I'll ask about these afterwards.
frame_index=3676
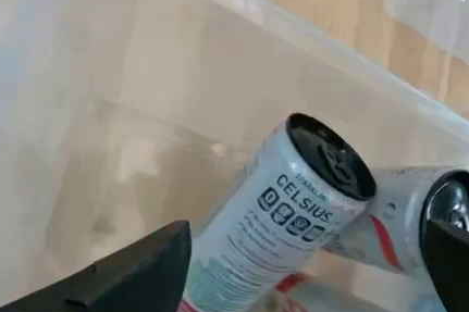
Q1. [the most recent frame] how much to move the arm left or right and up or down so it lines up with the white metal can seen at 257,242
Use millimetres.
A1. 20 to the left; 33 down

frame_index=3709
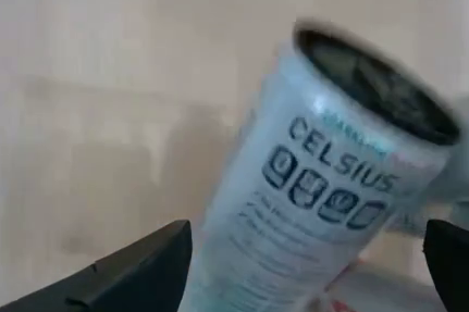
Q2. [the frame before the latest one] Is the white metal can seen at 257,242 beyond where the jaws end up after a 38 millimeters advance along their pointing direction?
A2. Yes.

